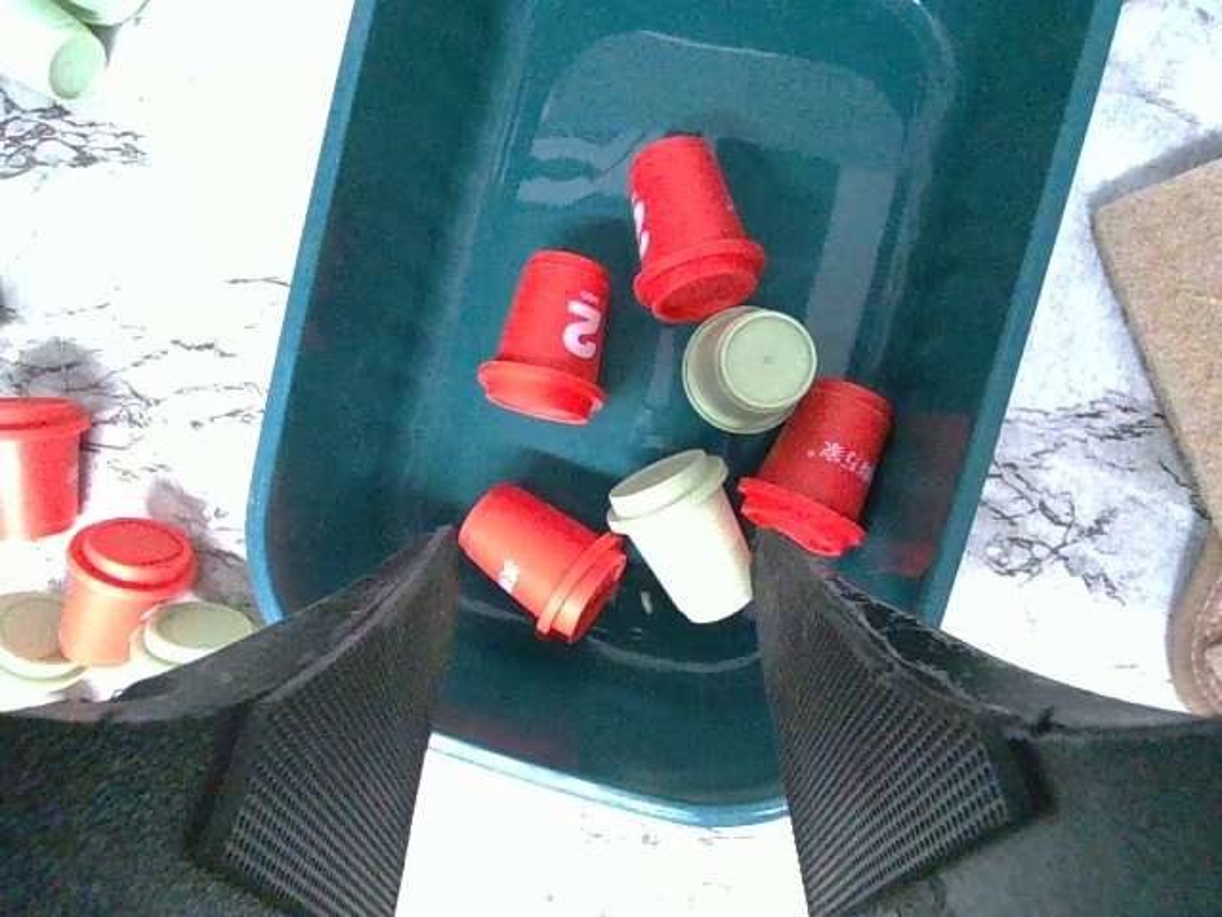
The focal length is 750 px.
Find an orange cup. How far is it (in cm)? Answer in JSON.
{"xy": [128, 564], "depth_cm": 22.4}
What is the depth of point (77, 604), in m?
0.229
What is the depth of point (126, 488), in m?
0.257
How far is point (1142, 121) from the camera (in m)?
0.214
